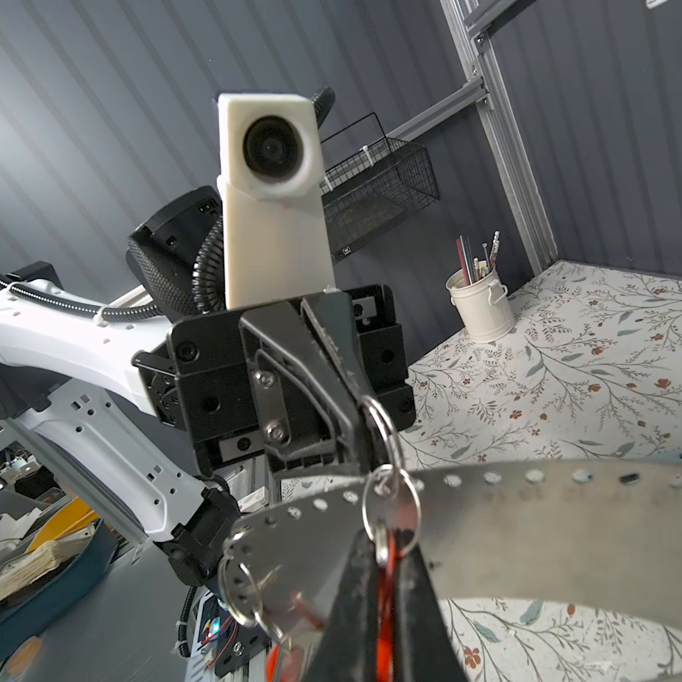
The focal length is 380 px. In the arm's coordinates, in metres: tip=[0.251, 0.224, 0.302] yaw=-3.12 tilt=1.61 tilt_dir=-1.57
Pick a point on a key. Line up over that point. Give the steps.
Key: pixel (383, 626)
Going straight down, the gripper lands at: (383, 550)
Error right in the picture ≈ 0.005 m
Error up in the picture ≈ -0.024 m
Picture right, in the arm's axes = (cos(yaw), sin(yaw)) = (cos(-3.12), sin(-3.12)) = (-1.000, -0.022)
Picture up, in the arm's axes = (-sin(yaw), cos(yaw)) = (0.022, -1.000)
Move = error right · picture right + error up · picture up = 0.005 · (-1.000, -0.022) + (-0.024) · (0.022, -1.000) = (-0.006, 0.024) m
Goal = tip + move = (0.251, 0.224) + (-0.006, 0.024) = (0.245, 0.248) m
Distance to move = √((-0.006)² + 0.024²) = 0.025 m
Lined up to begin with (within 0.02 m)? 0.025 ≥ 0.02, so no
